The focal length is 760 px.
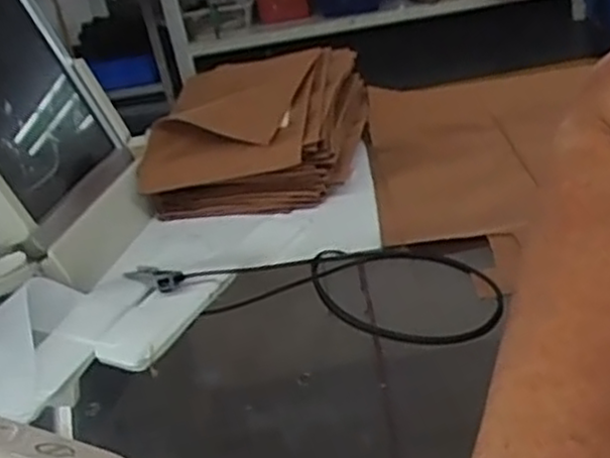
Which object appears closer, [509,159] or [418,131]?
[509,159]

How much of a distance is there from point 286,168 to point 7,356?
25.3 cm

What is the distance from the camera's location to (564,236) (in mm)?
322

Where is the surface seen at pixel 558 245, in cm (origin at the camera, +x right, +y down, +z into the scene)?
(10.8, 0.7, 32.2)

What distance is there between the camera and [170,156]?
24.85 inches

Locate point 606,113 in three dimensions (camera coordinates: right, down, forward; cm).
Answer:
(13.7, -5.3, 34.3)

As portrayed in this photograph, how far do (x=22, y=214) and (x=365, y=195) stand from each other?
27.9cm

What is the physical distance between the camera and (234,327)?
51.8cm

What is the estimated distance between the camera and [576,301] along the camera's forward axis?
0.983 ft

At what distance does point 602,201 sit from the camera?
1.041 feet

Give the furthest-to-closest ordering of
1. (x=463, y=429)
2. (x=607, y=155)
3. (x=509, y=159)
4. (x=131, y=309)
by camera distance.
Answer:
(x=509, y=159) → (x=463, y=429) → (x=131, y=309) → (x=607, y=155)

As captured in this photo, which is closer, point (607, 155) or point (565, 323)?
point (565, 323)

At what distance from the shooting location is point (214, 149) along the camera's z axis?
620 mm

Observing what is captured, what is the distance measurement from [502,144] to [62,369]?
1.371 ft

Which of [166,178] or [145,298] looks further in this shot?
[166,178]

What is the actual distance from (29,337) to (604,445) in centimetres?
35.0

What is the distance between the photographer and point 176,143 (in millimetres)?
634

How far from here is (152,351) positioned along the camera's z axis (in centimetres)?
46.0

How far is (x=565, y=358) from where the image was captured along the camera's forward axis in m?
0.284

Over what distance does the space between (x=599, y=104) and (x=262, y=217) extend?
33.6cm

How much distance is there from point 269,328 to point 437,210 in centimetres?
16.7

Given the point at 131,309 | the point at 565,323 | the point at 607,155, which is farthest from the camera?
the point at 131,309

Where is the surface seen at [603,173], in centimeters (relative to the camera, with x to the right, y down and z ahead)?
(12.8, -2.4, 32.3)
